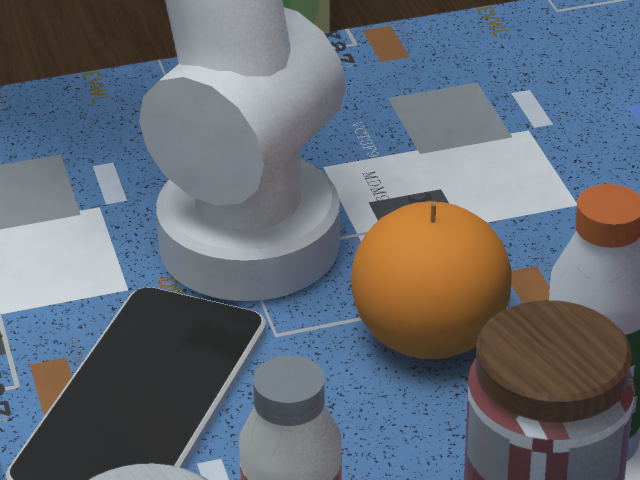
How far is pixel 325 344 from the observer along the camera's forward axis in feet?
3.42

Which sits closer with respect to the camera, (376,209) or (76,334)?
(76,334)

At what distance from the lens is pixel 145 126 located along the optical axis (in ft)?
3.40

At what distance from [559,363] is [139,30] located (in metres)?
2.23

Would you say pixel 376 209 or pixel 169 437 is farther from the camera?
pixel 376 209

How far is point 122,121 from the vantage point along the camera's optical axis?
3.957 feet

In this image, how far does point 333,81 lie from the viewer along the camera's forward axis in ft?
3.44

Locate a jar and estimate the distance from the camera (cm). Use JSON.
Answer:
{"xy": [549, 396], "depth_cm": 80.2}

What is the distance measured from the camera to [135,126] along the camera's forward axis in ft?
3.94

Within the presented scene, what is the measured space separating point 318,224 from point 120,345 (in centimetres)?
12.3

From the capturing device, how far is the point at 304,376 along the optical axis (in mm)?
852

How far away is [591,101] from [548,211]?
11.5 centimetres

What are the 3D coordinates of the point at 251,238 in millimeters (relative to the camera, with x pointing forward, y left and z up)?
(1057, 36, 1)

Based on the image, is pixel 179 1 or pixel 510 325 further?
pixel 179 1

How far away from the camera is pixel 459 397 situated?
3.314 feet

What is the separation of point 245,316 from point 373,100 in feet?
0.73

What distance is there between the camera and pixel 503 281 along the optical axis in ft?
3.29

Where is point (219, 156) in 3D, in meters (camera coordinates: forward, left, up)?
(1.020, 0.050, 0.042)
